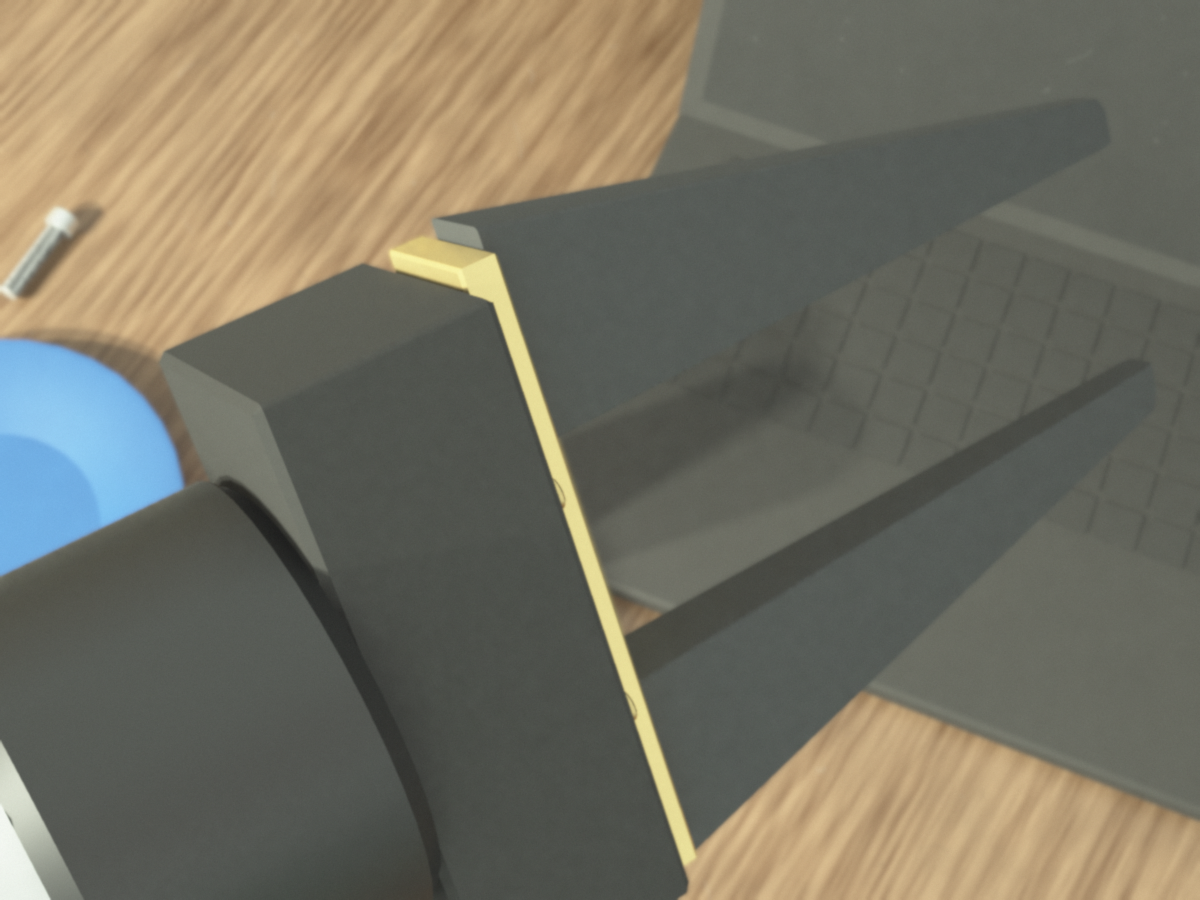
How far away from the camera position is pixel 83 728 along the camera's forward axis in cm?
19.3

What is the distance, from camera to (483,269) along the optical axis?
22.0 cm

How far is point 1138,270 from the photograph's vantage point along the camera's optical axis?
712mm

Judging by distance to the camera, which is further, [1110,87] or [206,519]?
[1110,87]

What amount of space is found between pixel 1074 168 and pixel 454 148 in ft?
0.861

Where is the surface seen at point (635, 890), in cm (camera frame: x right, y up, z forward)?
(0.5, -6.2, 24.1)

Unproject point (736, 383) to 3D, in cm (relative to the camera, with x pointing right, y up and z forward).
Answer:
(5.5, 2.7, 68.9)

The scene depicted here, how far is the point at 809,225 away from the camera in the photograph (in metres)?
0.251

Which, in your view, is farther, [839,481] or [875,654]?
[839,481]

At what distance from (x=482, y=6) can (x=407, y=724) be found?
2.018 ft

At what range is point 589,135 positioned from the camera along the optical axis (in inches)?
29.70

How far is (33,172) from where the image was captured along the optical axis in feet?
2.447

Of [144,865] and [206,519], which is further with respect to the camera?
[206,519]

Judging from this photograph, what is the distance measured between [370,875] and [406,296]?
7.3 cm

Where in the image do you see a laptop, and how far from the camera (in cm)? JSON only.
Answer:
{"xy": [955, 368], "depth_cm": 69.2}

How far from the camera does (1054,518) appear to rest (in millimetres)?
664

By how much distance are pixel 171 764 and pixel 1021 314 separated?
562 millimetres

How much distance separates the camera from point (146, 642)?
0.199m
